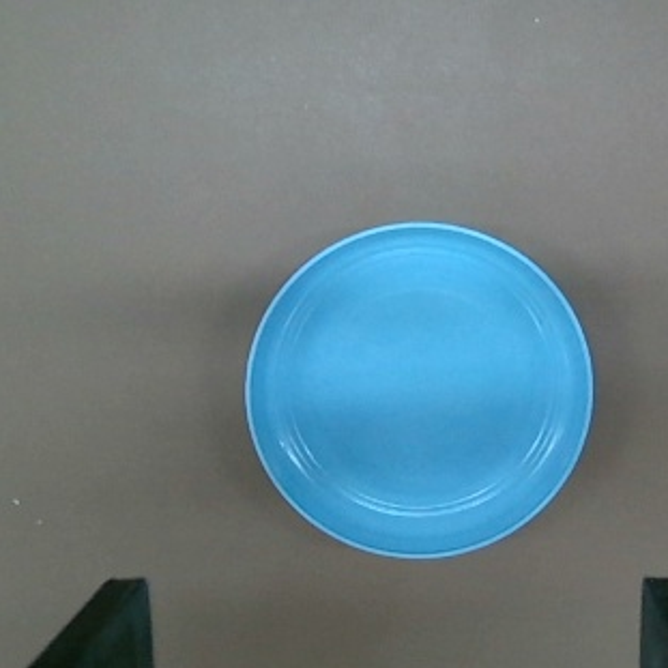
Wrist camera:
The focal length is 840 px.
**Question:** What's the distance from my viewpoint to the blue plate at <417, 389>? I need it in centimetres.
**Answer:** 49.4 centimetres

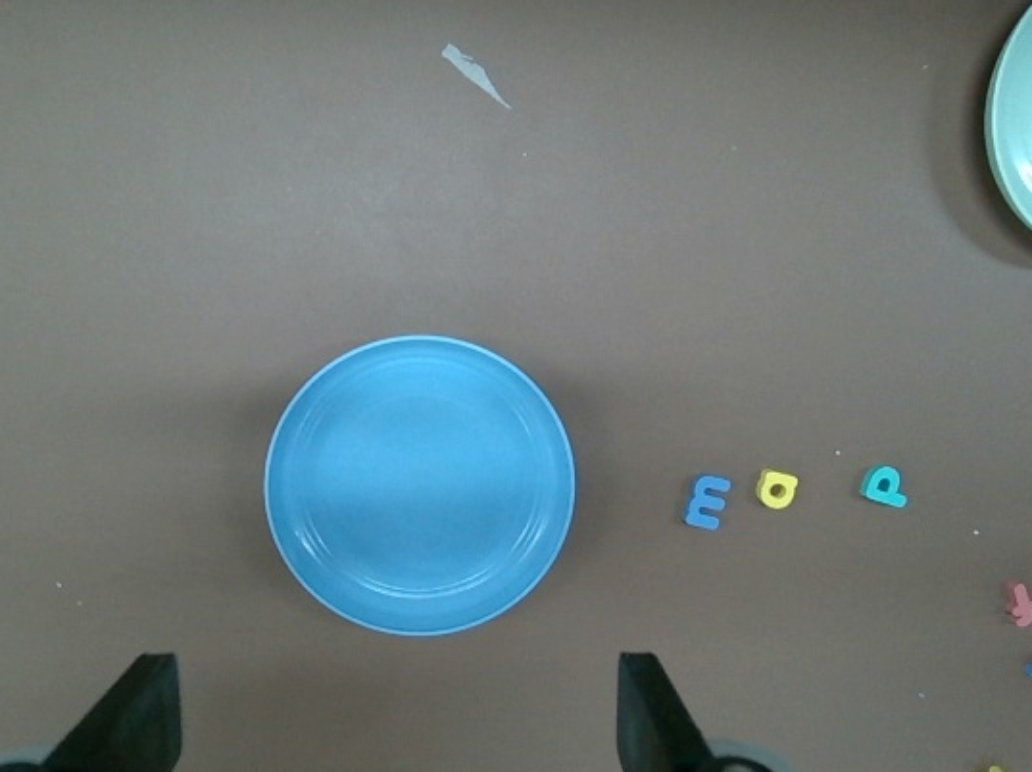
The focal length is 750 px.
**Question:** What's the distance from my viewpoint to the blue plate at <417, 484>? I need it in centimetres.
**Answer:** 49.4 centimetres

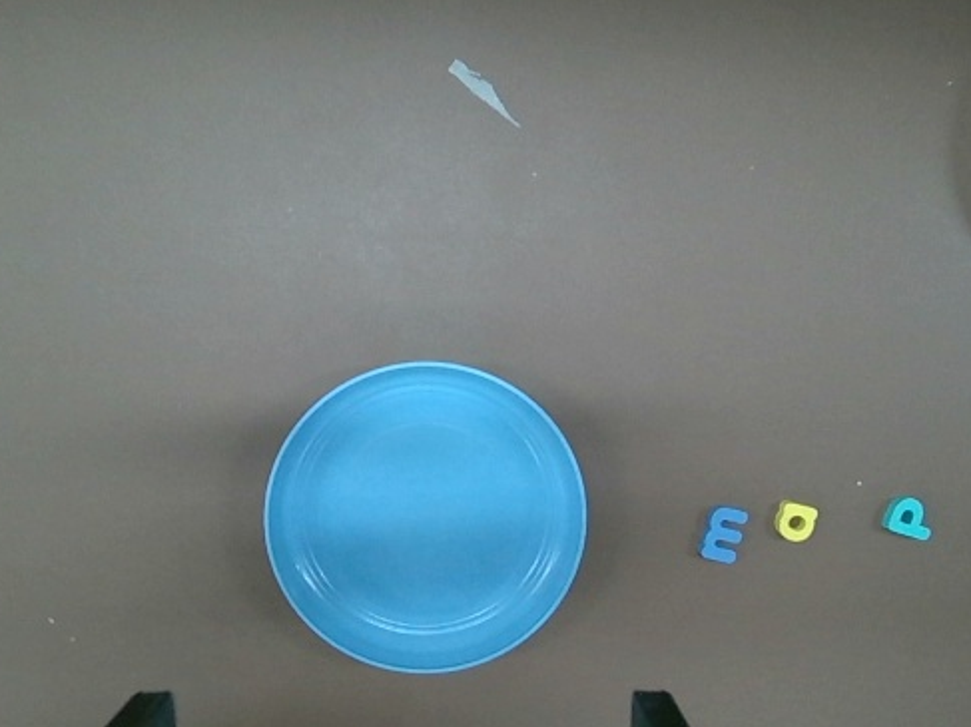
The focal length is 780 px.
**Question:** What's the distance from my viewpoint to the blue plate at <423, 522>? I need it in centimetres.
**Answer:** 49.4 centimetres

